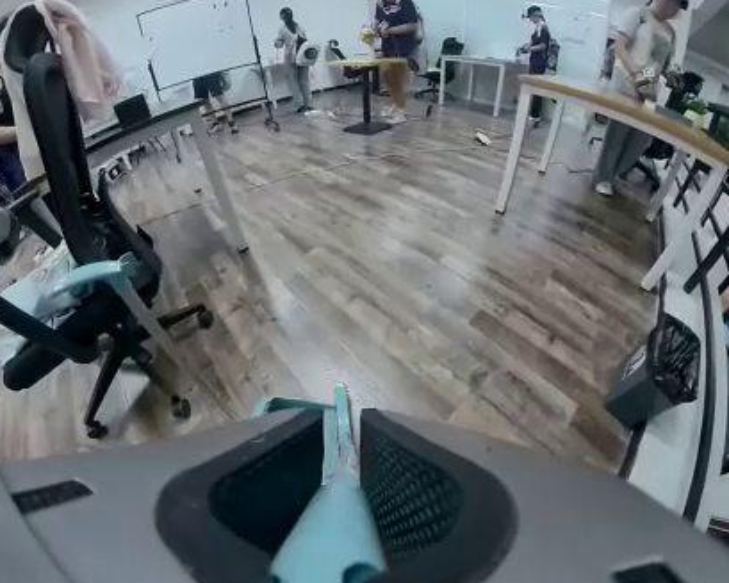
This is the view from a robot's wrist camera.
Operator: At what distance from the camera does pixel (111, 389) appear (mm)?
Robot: 808 mm from the camera.
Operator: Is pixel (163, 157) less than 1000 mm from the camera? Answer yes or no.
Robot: no
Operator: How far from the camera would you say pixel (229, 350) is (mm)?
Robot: It's roughly 950 mm from the lens.
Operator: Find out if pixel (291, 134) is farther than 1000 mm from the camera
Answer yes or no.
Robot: yes
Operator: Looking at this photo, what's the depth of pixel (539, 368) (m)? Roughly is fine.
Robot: About 0.86 m from the camera.
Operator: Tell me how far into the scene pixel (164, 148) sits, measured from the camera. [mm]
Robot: I'd estimate 3058 mm.
